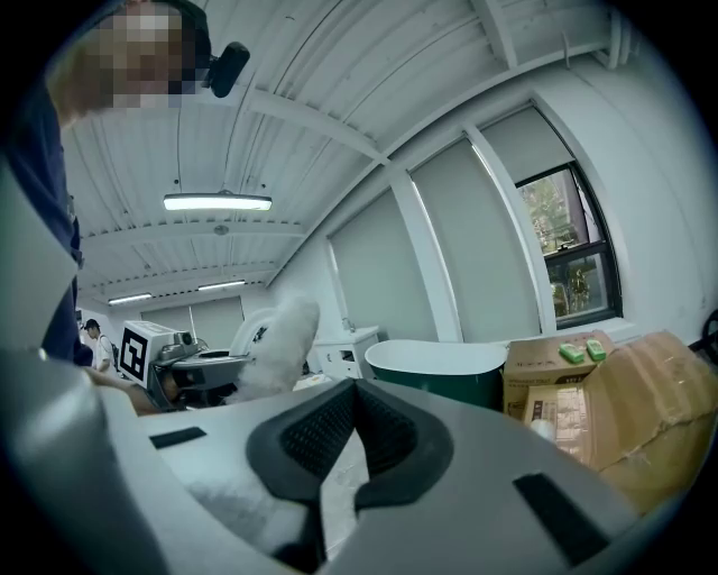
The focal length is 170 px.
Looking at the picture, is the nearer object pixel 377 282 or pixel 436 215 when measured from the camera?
pixel 436 215

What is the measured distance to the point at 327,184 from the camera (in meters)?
2.015

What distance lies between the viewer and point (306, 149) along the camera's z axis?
140.3cm

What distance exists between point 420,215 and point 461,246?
0.516m

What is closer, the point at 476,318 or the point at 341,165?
the point at 476,318

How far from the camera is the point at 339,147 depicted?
1.488 m

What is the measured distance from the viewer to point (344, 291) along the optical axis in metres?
2.739

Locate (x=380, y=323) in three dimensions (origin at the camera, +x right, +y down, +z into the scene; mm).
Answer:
(275, 442, 2291)

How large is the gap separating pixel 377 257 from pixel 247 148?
188.4 cm

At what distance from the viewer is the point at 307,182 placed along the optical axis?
1870 mm

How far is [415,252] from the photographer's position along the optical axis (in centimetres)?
167.2

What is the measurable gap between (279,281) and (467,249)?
14.579 ft

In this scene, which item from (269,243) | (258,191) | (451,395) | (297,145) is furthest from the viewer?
(269,243)

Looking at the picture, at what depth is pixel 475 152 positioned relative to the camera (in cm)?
117.6

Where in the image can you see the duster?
[282,336]

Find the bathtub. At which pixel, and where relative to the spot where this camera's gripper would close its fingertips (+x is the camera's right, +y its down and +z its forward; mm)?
(438, 365), offset (755, 662, 1382)

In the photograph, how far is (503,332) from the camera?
130.9 centimetres

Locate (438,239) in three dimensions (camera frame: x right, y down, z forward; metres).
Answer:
(0.809, -0.544, 1.647)

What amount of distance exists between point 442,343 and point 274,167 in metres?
2.513
